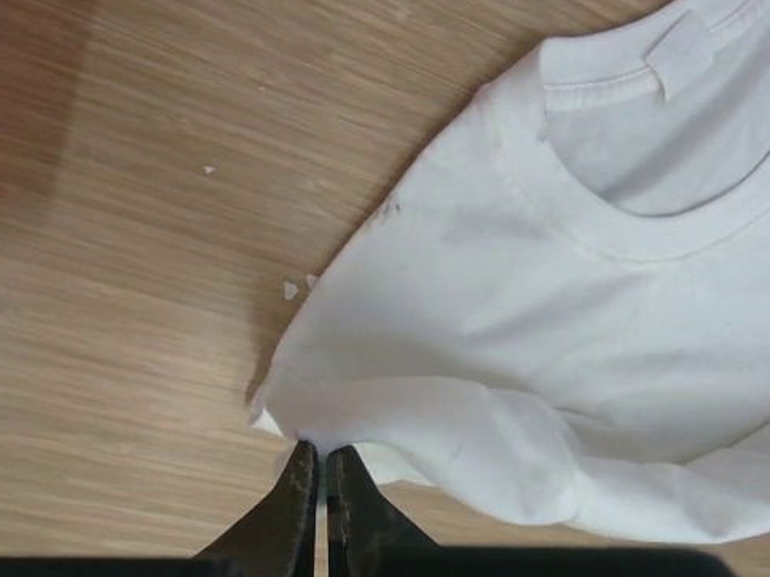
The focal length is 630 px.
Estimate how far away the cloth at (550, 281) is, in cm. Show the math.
True size: about 22.0 cm
Edge pixels: (550, 39), (550, 522)
Size in the image = 522 - 39 = 483 px
Depth = focal length * true size / size in the image = 630 * 22.0 / 483 = 28.7 cm
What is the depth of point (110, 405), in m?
0.274
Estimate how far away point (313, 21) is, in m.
0.237
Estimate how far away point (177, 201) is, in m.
0.250
